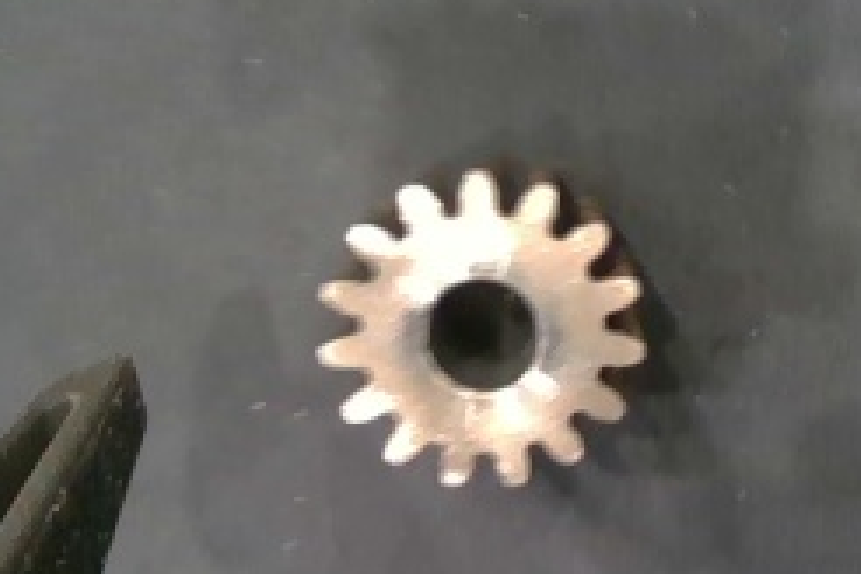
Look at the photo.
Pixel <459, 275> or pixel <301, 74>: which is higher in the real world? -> pixel <459, 275>
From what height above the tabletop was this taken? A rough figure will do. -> 172 mm
